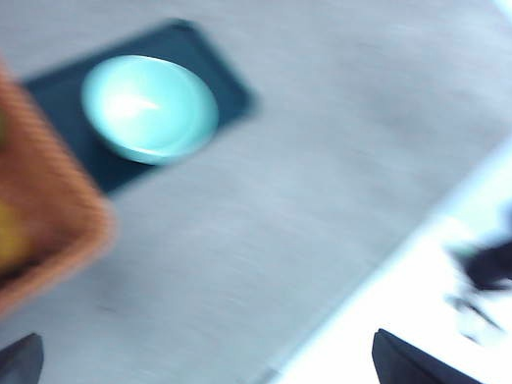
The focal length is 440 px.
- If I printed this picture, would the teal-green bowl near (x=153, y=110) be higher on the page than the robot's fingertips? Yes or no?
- Yes.
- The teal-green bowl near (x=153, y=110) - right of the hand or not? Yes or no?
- No
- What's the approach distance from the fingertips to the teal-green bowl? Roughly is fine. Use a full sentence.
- The remaining forward travel before the fingers are even with the teal-green bowl is 43 centimeters.
